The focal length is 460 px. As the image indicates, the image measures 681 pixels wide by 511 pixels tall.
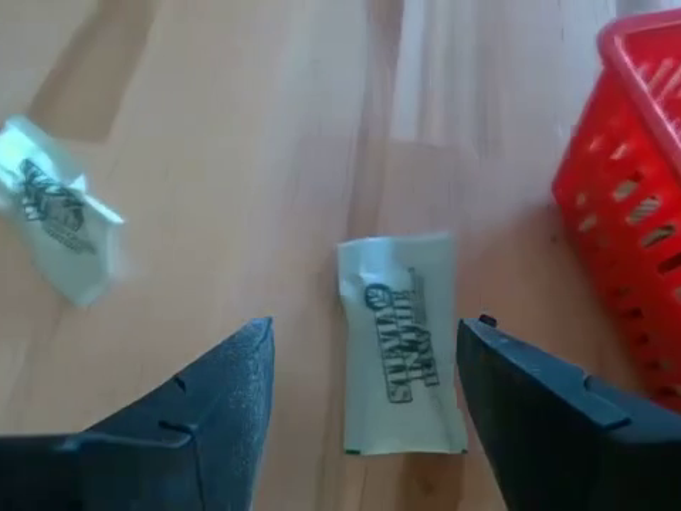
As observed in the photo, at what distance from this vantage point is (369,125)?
0.167 meters

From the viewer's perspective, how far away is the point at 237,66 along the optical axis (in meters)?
0.173

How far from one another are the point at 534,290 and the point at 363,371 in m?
0.060

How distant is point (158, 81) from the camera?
0.548ft

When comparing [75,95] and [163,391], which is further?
[75,95]

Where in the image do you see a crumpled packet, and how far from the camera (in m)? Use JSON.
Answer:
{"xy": [53, 209], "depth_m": 0.139}

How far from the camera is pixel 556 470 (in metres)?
0.069

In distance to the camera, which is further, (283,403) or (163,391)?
(283,403)

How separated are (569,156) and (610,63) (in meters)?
0.034

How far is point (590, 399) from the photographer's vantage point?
0.067 meters

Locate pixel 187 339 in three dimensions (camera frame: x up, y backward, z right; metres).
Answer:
(-0.024, -0.132, -0.044)

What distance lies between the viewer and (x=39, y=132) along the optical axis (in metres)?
0.148

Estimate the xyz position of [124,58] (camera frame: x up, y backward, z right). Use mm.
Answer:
(74, -170, -81)

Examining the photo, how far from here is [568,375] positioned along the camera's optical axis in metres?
0.076

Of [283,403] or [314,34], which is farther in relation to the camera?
[314,34]

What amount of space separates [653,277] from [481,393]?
0.062 metres

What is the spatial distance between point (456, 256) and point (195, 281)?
0.270 ft

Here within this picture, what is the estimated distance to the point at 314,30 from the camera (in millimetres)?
183
